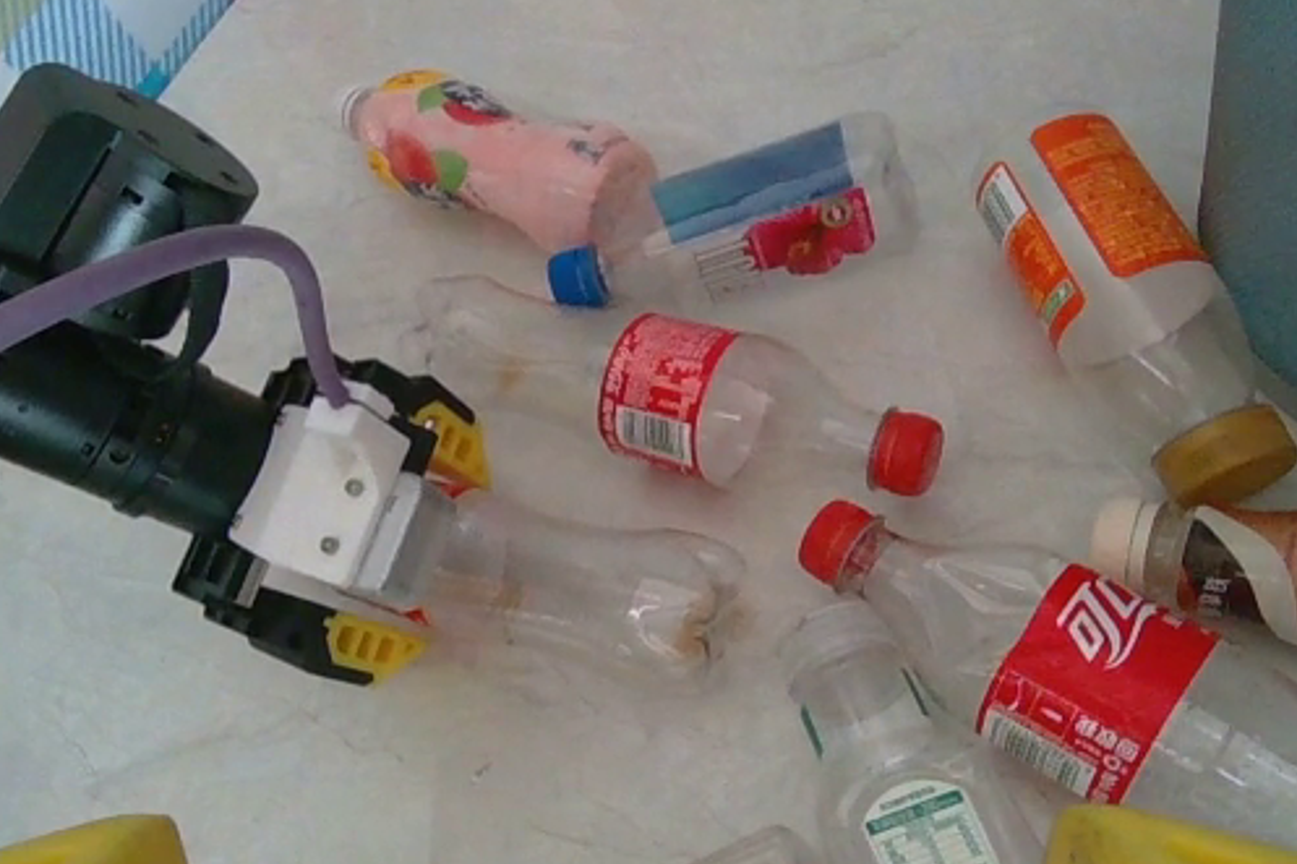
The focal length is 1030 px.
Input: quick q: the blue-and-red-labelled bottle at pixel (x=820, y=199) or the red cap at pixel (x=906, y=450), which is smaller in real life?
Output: the red cap
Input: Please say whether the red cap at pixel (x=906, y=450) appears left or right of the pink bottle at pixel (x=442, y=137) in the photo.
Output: right
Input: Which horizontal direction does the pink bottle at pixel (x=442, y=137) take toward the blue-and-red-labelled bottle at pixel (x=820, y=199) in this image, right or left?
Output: right
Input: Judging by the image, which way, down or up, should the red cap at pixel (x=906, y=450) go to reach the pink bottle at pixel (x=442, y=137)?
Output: up
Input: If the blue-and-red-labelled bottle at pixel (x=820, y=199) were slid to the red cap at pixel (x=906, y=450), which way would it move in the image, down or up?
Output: down
